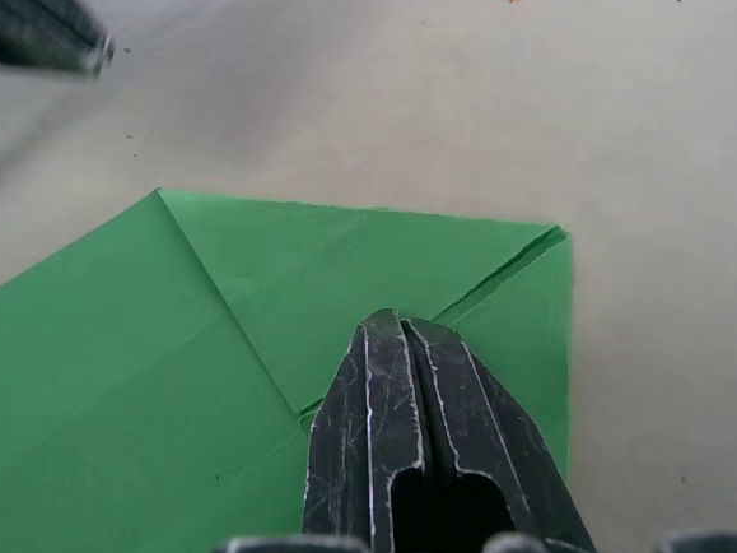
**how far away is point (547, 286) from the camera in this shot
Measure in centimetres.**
9.9cm

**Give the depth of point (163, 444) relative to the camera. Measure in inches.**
4.0in

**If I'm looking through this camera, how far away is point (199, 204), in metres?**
0.127m

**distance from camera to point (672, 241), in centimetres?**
10.7cm

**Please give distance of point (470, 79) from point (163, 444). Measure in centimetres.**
11.8cm

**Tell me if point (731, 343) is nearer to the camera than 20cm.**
yep

